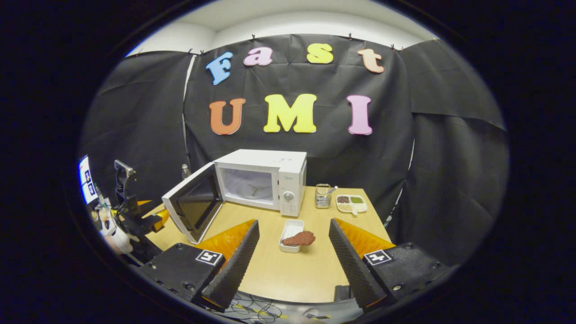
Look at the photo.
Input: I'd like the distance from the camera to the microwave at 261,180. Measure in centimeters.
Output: It's roughly 79.9cm from the lens.
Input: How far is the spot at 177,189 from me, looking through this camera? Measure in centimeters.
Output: About 34.6cm.
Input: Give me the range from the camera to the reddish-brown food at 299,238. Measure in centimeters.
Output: 38.2cm, roughly.
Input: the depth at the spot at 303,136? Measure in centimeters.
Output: About 96.4cm.
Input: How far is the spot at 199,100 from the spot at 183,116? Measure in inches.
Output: approx 8.5in
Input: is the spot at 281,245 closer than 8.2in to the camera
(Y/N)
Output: N
